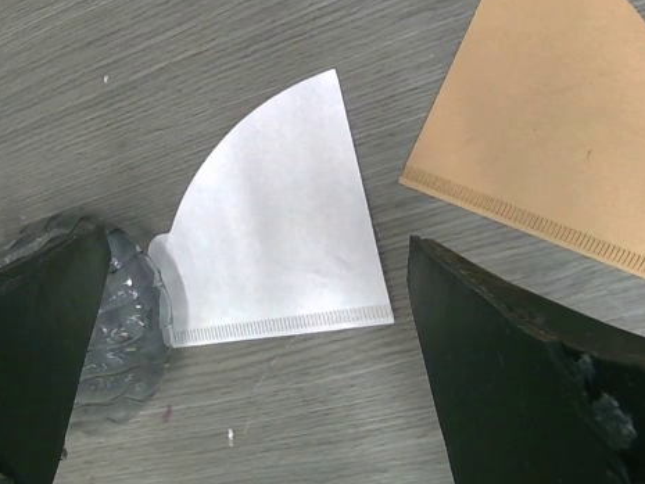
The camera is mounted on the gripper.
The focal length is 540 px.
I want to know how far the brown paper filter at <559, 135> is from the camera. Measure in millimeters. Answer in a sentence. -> The range from the camera to the brown paper filter at <559, 135> is 225 mm.
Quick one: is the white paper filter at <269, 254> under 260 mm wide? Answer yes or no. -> yes
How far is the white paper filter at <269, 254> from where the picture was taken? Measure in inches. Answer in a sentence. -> From the lens, the white paper filter at <269, 254> is about 10.2 in away.
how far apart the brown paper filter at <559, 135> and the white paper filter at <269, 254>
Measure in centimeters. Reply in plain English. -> Straight-line distance, the brown paper filter at <559, 135> to the white paper filter at <269, 254>: 13.7 cm.
